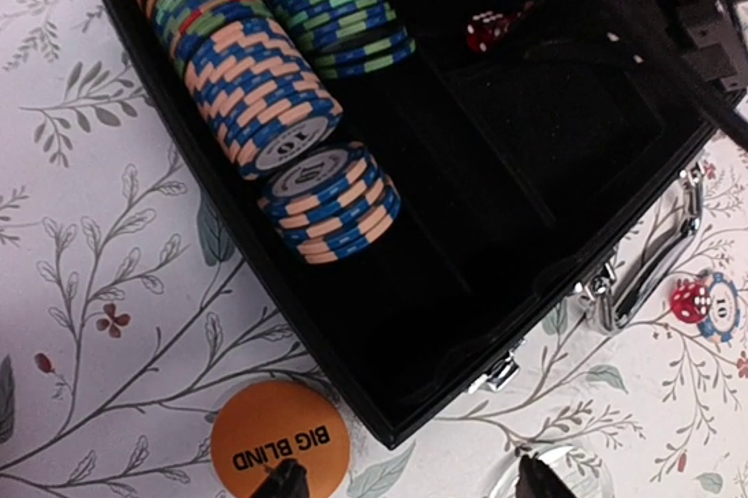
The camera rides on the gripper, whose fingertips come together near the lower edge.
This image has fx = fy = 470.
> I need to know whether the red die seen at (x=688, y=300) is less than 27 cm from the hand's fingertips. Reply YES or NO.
YES
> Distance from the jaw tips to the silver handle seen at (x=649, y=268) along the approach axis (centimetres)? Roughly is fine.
Measured along the approach axis, the fingertips are short of the silver handle seen at (x=649, y=268) by 12 cm.
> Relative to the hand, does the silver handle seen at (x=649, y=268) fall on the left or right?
The silver handle seen at (x=649, y=268) lies to the gripper's right.
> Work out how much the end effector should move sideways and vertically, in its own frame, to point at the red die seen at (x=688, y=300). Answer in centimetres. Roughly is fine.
The alignment correction needed for the red die seen at (x=688, y=300) in the gripper frame is 14 cm right and 3 cm down.
